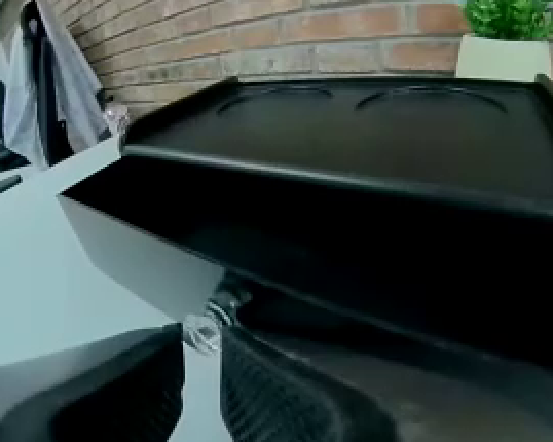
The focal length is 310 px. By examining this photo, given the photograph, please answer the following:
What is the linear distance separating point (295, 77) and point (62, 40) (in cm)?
86.7

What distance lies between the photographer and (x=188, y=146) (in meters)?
0.152

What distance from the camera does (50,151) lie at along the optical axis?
946 millimetres

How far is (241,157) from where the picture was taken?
140 millimetres

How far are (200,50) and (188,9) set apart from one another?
4.28 inches

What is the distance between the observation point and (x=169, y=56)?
29.40 inches

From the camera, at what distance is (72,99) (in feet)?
2.937

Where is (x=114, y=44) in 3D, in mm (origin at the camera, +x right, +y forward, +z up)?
(-538, 843, 603)

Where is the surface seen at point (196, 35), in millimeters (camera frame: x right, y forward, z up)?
(-183, 659, 457)

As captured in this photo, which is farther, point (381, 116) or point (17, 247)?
point (17, 247)

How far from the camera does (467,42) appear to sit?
352 mm

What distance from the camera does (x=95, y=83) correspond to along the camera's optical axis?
0.974m

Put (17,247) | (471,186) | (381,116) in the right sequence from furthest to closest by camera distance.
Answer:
1. (17,247)
2. (381,116)
3. (471,186)

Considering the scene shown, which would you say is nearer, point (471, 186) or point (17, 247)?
point (471, 186)

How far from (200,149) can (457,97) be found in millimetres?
155

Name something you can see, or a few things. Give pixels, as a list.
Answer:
- low black container (399, 198)

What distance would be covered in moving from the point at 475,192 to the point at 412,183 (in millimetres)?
21

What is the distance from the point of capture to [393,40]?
0.464m
